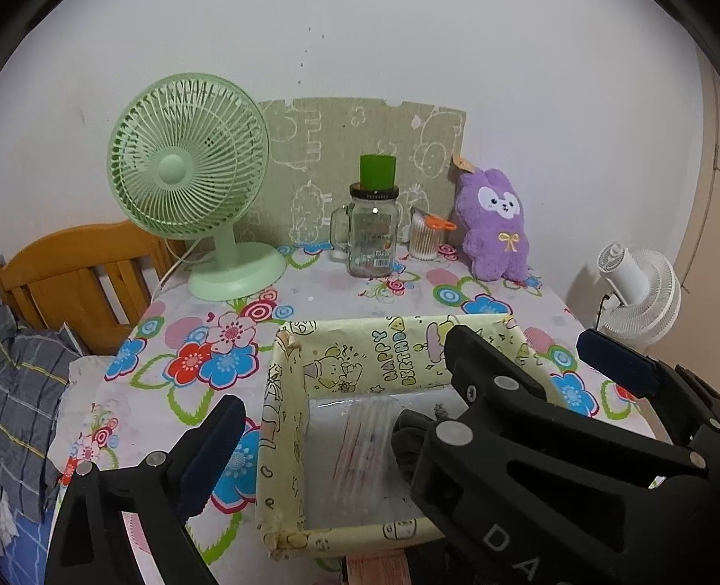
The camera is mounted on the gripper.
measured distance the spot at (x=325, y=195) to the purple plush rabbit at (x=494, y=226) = 30.5cm
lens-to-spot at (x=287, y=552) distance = 8.4cm
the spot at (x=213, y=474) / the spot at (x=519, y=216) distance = 55.1cm
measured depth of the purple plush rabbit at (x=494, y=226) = 44.8cm
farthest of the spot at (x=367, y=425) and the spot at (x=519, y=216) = the spot at (x=519, y=216)
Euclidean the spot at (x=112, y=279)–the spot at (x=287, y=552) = 71.6cm
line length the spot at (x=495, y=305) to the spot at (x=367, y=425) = 28.3cm
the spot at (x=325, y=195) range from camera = 52.0cm
